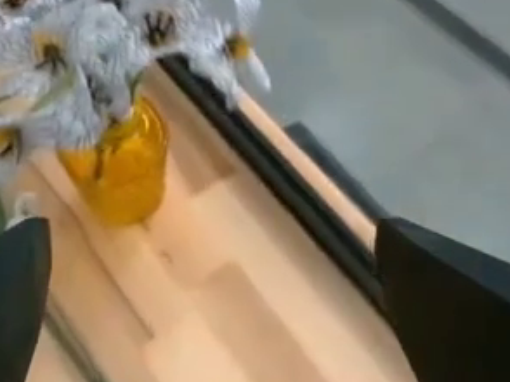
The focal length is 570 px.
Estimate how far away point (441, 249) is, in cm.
9.0
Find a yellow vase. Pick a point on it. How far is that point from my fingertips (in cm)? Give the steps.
Where the fingertips would meet: pixel (228, 246), depth ≈ 10.9 cm
Yellow vase: pixel (120, 165), depth ≈ 35.6 cm
Forward = object depth - fingertip depth = 35.6 - 10.9 = 24.7 cm
Right of the fingertips ≈ -4.4 cm
Down from the fingertips ≈ -0.9 cm
Straight-line distance = √(forward² + right² + down²) = √(24.7² + (-4.4)² + (-0.9)²) = 25.1 cm
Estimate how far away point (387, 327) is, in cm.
36.5
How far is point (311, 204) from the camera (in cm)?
40.4
